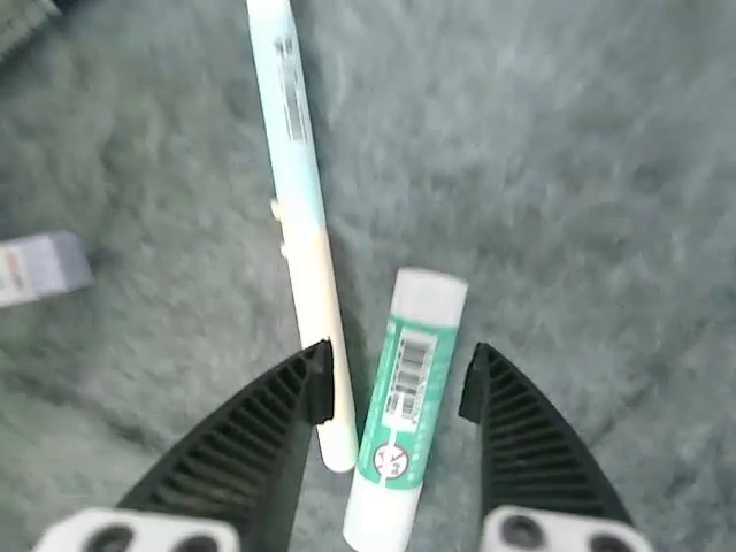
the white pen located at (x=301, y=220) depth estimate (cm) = 14.3
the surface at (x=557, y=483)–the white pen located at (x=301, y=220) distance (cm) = 9.1
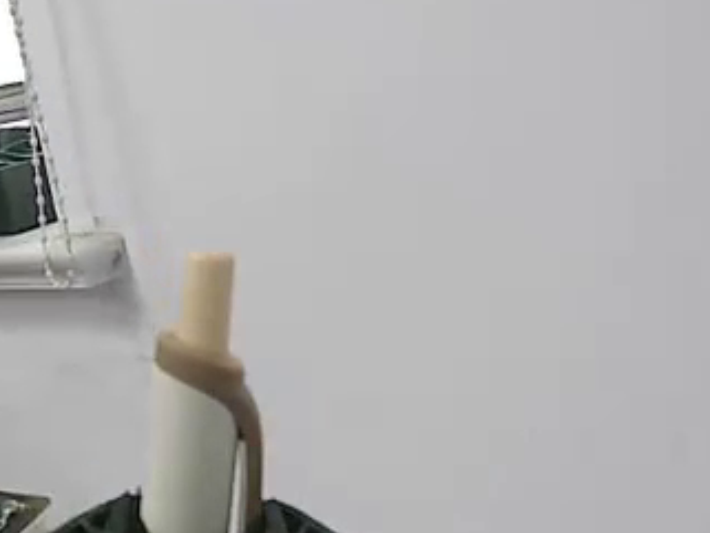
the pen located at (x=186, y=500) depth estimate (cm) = 11.9
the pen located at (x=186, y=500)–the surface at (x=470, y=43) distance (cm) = 44.1
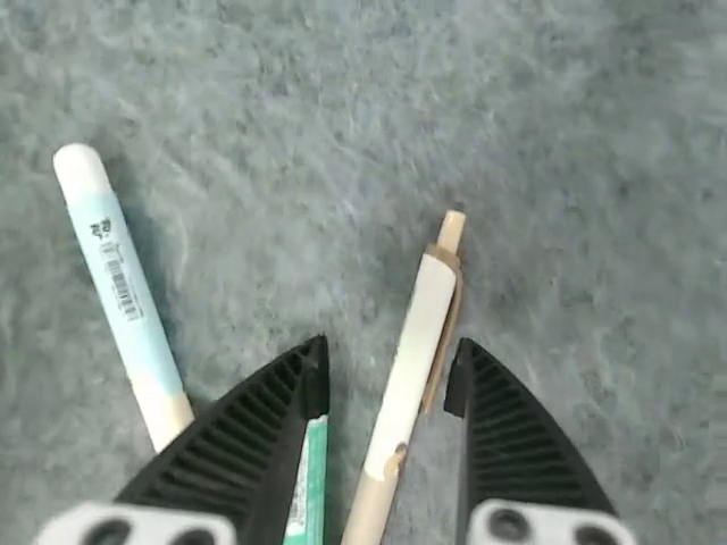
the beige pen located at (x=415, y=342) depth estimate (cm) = 14.1
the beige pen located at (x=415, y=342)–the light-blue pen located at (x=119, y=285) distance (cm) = 8.1
